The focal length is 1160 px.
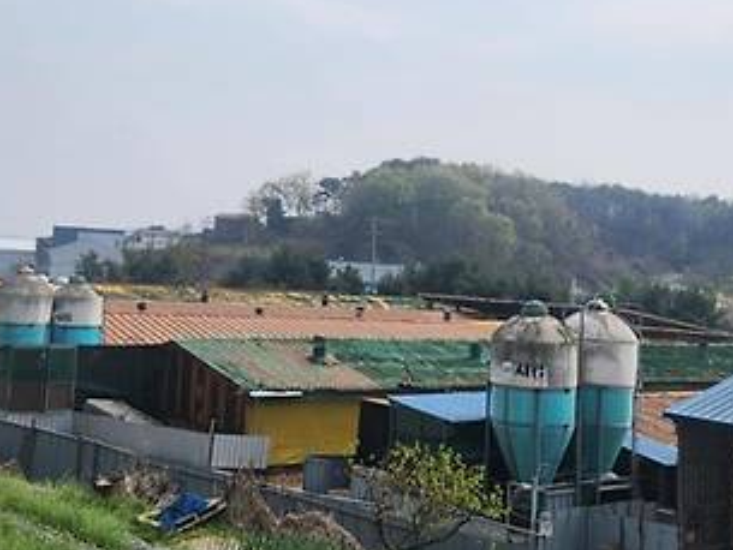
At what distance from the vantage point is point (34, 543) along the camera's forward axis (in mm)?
15106

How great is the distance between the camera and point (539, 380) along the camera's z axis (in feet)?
70.5

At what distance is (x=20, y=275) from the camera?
32.4m

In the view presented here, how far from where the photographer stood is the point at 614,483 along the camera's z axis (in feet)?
74.0

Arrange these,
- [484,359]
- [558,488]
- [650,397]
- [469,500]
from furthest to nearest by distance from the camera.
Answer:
[484,359] > [650,397] > [558,488] > [469,500]

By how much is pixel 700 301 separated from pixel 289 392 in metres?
43.4

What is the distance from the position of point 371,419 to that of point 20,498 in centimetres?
997

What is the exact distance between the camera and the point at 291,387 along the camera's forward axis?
1114 inches

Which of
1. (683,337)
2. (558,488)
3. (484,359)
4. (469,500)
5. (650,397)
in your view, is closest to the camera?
(469,500)

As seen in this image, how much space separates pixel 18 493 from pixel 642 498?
1146cm

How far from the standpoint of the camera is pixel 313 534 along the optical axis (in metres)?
18.5

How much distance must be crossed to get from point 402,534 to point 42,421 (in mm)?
14016

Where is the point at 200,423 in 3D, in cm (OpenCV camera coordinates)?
(-423, 382, 3019)

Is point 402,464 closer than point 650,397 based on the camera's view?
Yes

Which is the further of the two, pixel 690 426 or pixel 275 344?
pixel 275 344

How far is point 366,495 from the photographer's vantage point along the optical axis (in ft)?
71.9

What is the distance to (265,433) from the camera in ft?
92.4

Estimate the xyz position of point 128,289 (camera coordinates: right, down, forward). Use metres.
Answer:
(-11.04, 0.66, 54.77)

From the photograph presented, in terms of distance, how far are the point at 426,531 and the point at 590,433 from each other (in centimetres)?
530

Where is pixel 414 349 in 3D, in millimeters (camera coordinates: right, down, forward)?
(1402, 2150, 33576)

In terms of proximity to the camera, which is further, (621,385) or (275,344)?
(275,344)

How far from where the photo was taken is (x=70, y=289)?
108 ft

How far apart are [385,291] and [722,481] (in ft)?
173
